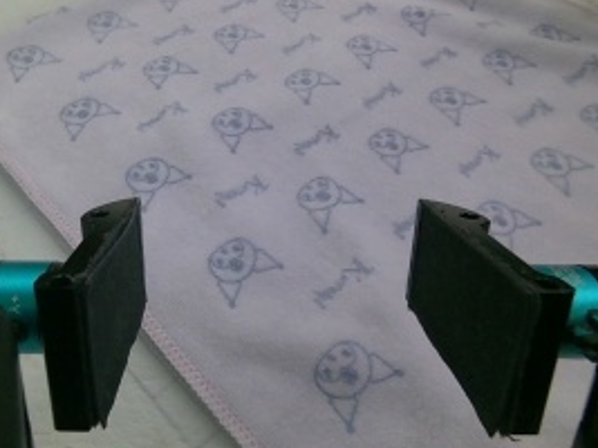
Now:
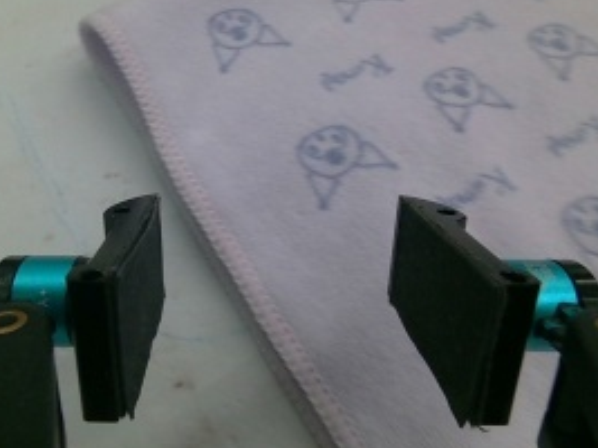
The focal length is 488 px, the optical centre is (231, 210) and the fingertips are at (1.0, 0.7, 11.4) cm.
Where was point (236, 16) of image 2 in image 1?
[25, 50]
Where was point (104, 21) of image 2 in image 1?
out of view
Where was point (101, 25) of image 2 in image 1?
out of view
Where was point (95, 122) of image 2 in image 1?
out of view
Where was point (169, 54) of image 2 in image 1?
out of view
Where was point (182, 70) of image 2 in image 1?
out of view
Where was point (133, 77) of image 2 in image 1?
out of view
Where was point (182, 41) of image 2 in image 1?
out of view
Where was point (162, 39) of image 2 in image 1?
out of view
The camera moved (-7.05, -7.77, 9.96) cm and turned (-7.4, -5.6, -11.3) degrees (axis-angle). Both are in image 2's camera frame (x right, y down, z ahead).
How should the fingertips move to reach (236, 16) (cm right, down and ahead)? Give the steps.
In image 1: (25, 50)
Lens distortion: small
Without the rotation = (25, 50) rotated by (7.4, 5.6, 11.3) degrees = (111, -51)
Parallax in x = 111 − 236 = -125 px
Pixels from centre = 111 − 231 = -120 px
Depth = (focal length × move right − pixels from centre × move ahead) / parallax = (488 × (-7.05) − (-120) × 9.96) / (-125) = (-3440.4 − (-1195.2)) / (-125) = -2245.2 / (-125) = 18.0 cm
Right of the camera = (x − centre x) × depth / focal length = (236 − 231) × 18.0 / 488 = 0.2 cm
Down from the camera = (y − centre y) × depth / focal length = (16 − 210) × 18.0 / 488 = -7.2 cm
From the fingertips = (right, down, depth) − fingertips = (0.2, -7.2, 18.0) − (1.0, 0.7, 11.4) = (-0.8, -7.9, 6.6) cm
Is that point where the fingertips would close? no
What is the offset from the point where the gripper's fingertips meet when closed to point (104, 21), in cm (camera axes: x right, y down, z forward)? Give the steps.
In image 1: out of view, so can't triangulate
Depth by eye ≈ 16.9 cm
Right of the camera = (x − centre x) × depth / focal length = (104 − 231) × 16.9 / 488 = -4.4 cm
Down from the camera = (y − centre y) × depth / focal length = (21 − 210) × 16.9 / 488 = -6.5 cm
From the fingertips = (right, down, depth) − fingertips = (-4.4, -6.5, 16.9) − (1.0, 0.7, 11.4) = (-5.4, -7.2, 5.5) cm
Is that point where the fingertips would close? no
